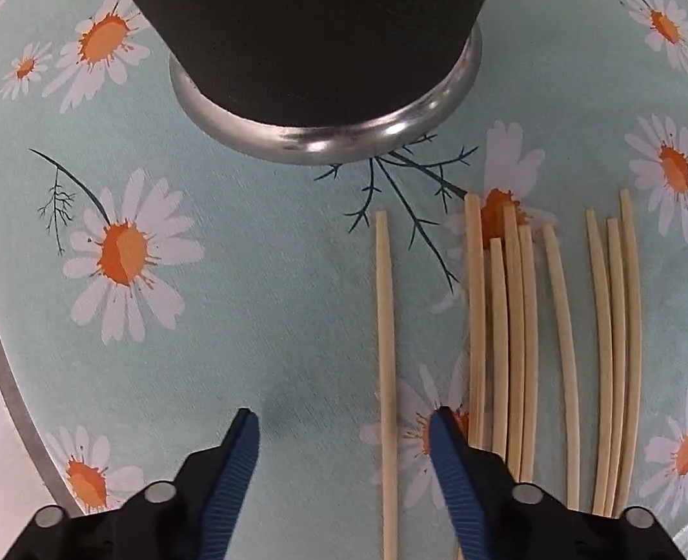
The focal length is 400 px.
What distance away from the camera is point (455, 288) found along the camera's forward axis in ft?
0.419

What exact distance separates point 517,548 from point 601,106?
162 mm

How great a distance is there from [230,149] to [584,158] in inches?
5.18

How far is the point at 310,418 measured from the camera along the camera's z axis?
0.416 feet

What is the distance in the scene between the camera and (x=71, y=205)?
0.431 feet

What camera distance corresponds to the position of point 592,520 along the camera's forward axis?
0.211 feet

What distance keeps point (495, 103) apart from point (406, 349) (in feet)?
0.314

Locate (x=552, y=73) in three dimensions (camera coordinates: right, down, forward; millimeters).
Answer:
(83, -86, 131)

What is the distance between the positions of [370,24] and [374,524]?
0.152 metres

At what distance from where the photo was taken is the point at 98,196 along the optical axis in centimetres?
13.1

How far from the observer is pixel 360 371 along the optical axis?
0.417ft

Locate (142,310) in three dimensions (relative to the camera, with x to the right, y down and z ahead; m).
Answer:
(-0.072, 0.010, 0.129)

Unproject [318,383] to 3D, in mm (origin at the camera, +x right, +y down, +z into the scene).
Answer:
(-8, 34, 127)

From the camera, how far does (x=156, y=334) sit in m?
0.129

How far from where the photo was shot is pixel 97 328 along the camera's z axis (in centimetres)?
12.9

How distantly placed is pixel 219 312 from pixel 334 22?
9.5 centimetres

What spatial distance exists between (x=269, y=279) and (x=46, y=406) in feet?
0.376

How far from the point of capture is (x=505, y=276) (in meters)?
0.126
